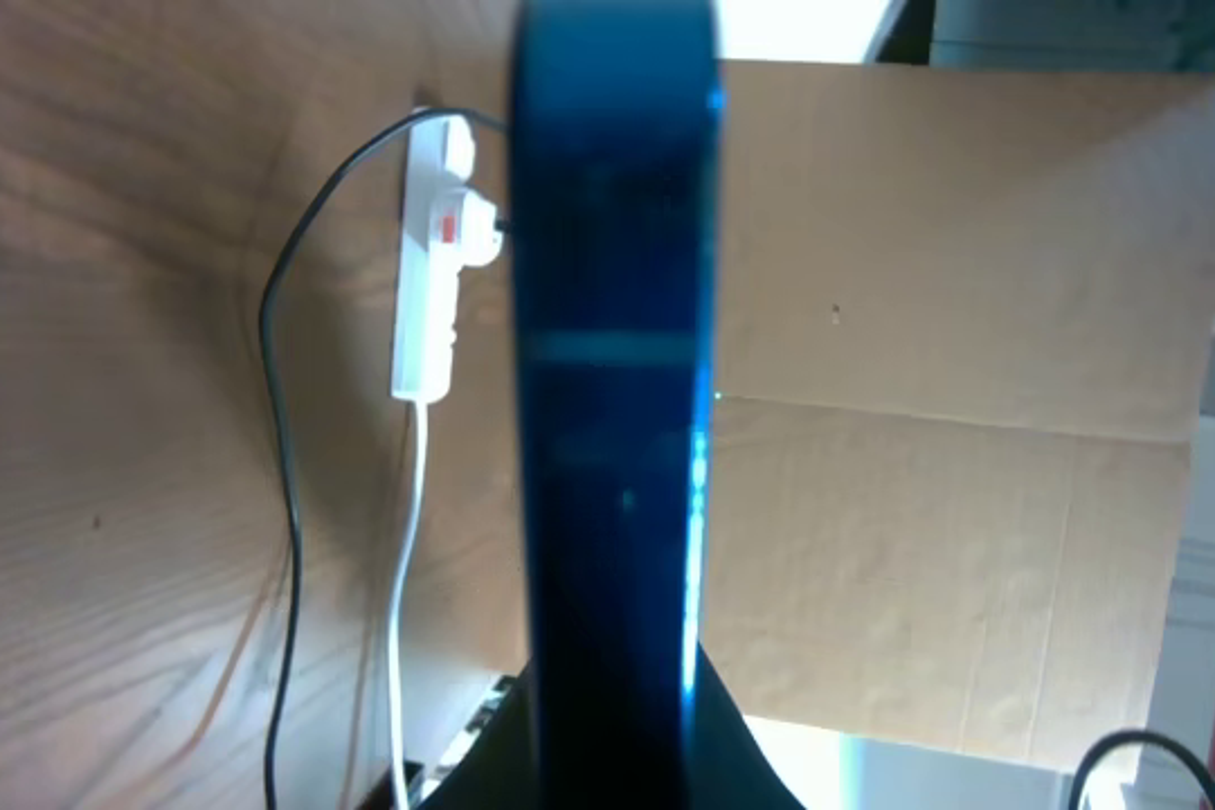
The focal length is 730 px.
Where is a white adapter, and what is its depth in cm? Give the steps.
Pixel: (451, 239)
Opposite edges: (441, 398), (459, 117)
Apparent size = sqrt((459 - 441)^2 + (398 - 117)^2) = 282 px
Actual size: about 20.2 cm
Depth = focal length * actual size / apparent size = 730 * 20.2 / 282 = 52.3 cm
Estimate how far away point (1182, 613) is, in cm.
260.3
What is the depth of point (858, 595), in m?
0.905
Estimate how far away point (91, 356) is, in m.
0.270
